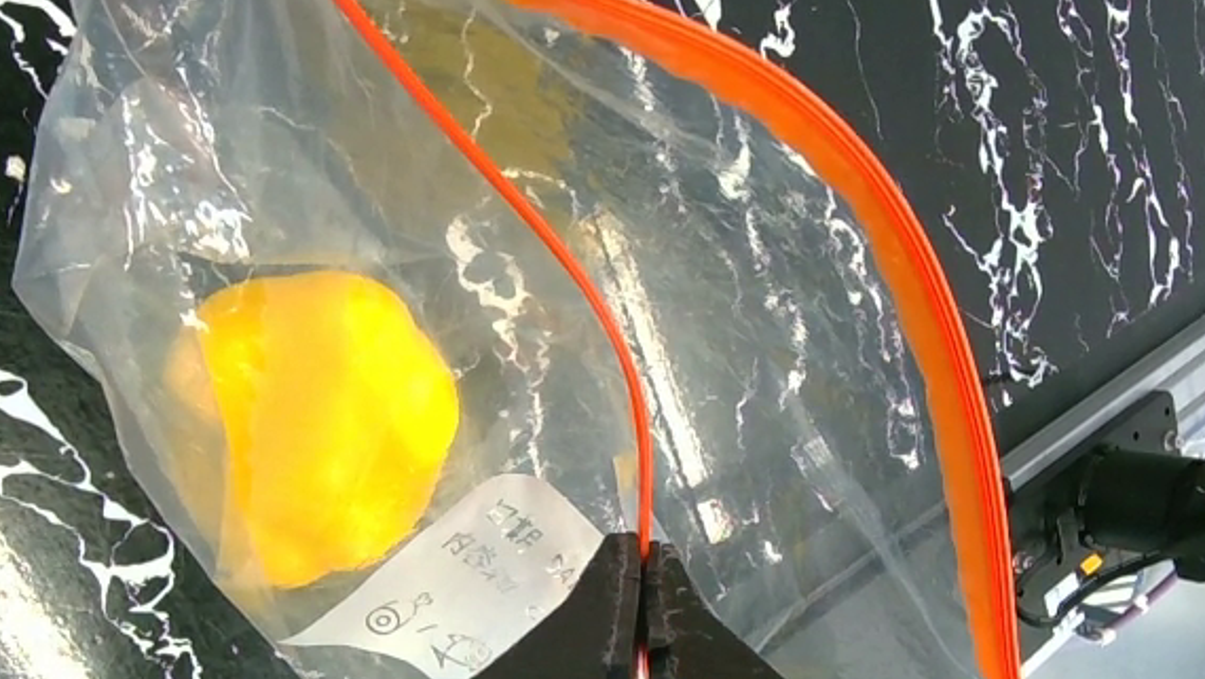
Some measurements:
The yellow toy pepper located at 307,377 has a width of 10cm.
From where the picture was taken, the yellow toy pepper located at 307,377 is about 26cm away.
